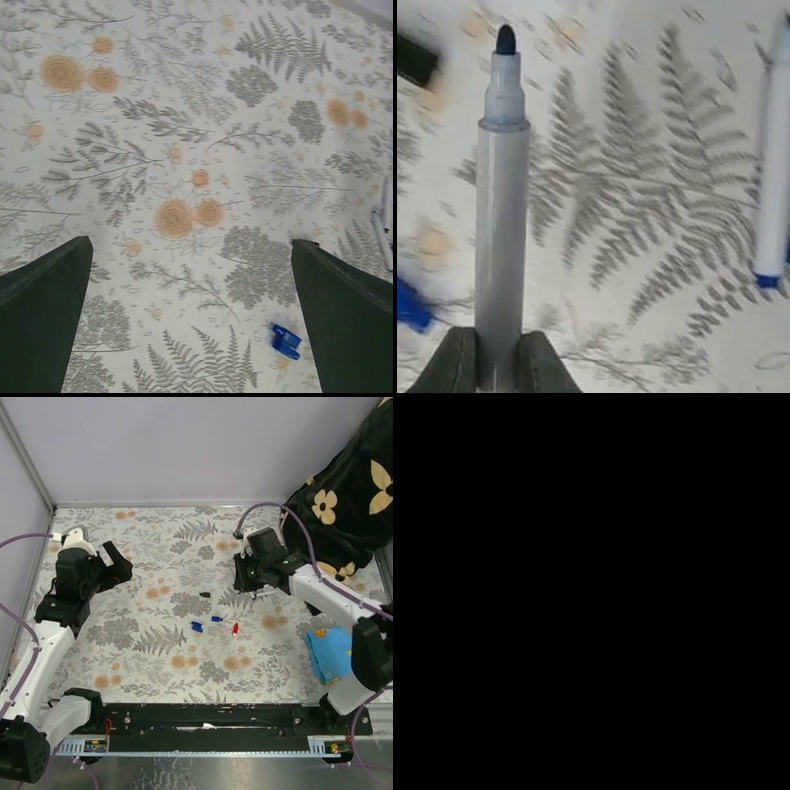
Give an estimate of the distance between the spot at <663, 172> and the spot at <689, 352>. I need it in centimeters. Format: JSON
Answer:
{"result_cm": 6.4}
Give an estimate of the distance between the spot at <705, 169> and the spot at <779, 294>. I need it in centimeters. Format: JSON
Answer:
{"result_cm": 5.0}
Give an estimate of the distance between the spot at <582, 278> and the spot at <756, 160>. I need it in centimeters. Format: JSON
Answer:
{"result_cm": 7.1}
